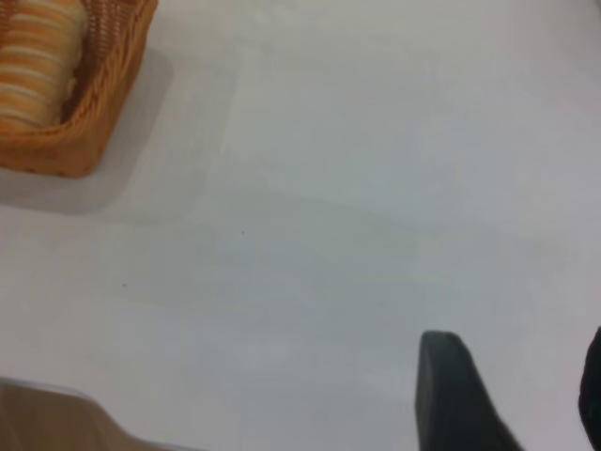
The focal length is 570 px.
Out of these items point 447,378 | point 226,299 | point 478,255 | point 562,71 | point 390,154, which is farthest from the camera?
point 562,71

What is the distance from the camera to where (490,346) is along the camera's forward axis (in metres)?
0.455

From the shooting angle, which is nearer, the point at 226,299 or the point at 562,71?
the point at 226,299

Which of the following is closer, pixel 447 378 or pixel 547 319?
pixel 447 378

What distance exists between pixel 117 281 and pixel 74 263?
3.9 centimetres

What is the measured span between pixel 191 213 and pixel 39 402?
0.185m

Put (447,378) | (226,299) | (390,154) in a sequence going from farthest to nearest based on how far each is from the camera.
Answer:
(390,154)
(226,299)
(447,378)

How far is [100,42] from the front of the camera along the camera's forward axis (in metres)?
0.549

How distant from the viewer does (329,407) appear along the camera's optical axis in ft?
1.375

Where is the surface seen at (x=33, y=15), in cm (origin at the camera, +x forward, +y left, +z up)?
(48.9, 22.3, 18.3)

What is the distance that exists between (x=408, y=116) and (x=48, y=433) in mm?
419

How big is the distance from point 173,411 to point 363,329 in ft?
0.512

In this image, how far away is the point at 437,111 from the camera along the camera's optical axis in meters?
0.580

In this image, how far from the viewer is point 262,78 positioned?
0.583 m

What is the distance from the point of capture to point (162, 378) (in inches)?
16.53

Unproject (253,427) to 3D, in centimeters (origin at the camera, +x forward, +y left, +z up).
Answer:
(40.7, 3.0, -14.0)

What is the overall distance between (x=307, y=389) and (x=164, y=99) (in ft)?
1.020

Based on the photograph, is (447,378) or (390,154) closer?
(447,378)

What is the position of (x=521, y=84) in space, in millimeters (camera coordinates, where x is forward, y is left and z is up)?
(610, -239, 155)

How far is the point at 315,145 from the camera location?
54.5 centimetres

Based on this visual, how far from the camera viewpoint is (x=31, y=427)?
401 mm

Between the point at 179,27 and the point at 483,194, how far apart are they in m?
0.357

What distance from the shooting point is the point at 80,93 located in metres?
0.535
